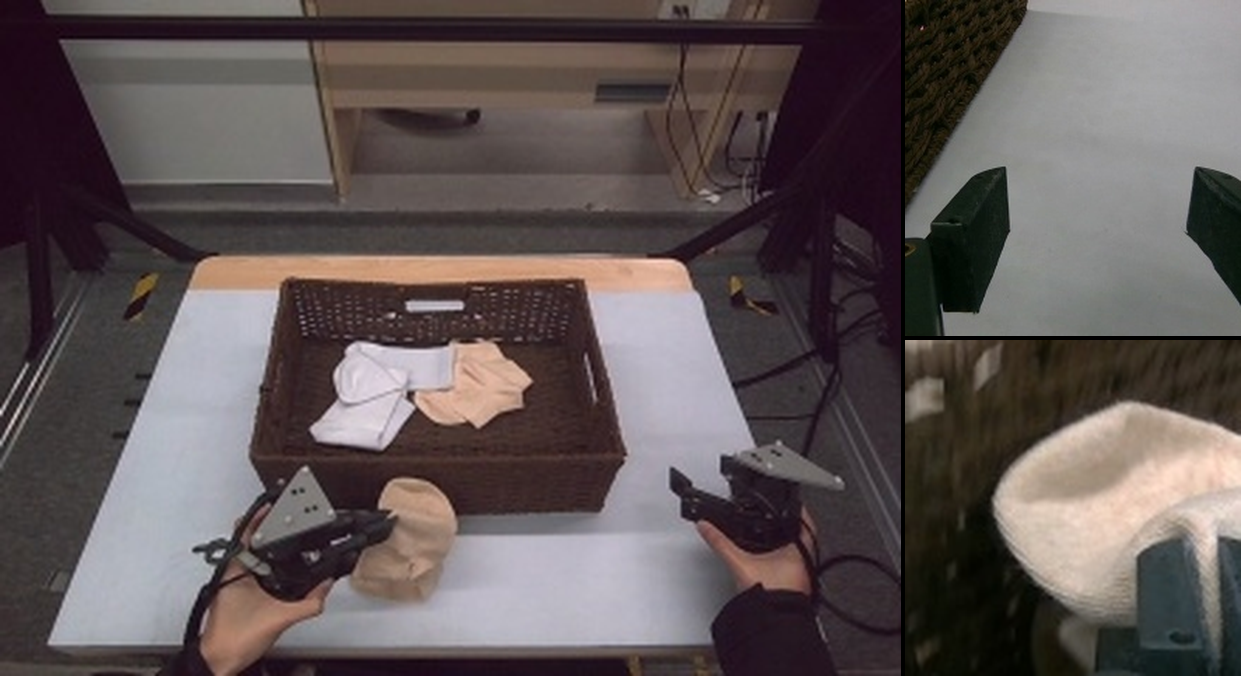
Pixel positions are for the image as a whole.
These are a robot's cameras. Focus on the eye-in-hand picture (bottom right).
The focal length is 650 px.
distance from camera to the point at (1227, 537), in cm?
~10.9 centimetres

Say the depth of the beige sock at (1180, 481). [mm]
~142 millimetres

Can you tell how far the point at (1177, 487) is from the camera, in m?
~0.140 metres

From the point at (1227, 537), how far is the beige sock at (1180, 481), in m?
~0.034 metres

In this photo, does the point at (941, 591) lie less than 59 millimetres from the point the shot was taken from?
No

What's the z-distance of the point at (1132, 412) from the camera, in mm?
~140 millimetres

